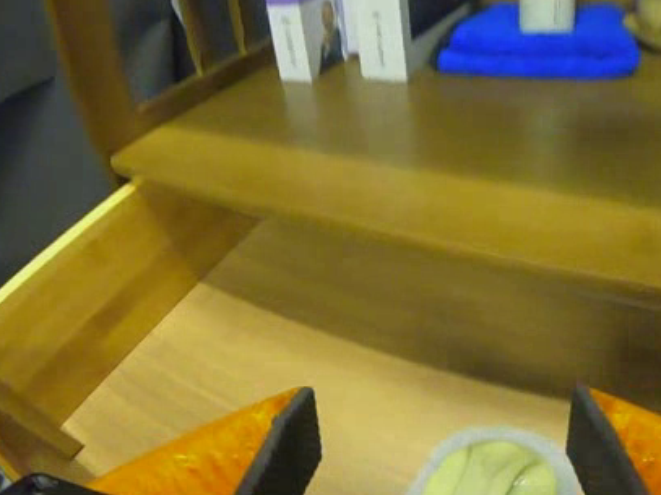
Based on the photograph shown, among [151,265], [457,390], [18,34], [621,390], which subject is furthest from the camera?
[18,34]

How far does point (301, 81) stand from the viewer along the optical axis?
0.367 m

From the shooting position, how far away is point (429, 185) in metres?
0.239

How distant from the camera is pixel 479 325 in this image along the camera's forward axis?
0.291 metres

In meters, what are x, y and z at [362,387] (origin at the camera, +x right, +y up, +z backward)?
(0.014, -0.087, -0.280)

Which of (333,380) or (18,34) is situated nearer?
(333,380)

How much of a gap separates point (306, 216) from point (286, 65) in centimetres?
18.2

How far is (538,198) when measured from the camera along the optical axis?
213 millimetres

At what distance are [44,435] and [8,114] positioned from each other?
26.49 inches

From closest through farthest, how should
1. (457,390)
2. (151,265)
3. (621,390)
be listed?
(621,390), (457,390), (151,265)

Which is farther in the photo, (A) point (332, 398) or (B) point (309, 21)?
(B) point (309, 21)

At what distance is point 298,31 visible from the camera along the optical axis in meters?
0.341

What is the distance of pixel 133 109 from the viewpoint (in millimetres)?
324

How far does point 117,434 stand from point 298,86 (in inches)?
11.38

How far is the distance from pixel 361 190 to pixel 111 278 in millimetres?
182

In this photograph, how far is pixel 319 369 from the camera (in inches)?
11.70

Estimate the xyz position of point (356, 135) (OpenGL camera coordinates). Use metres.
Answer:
(0.013, 0.071, -0.289)

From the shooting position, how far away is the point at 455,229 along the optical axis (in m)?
0.212

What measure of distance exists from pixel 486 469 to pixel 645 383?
0.102 metres

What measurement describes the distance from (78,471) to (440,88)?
35.8 cm

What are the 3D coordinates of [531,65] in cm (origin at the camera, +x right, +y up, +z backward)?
(12.6, 13.4, -30.5)

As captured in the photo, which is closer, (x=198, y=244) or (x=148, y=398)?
(x=148, y=398)

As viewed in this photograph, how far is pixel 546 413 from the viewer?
23.5cm
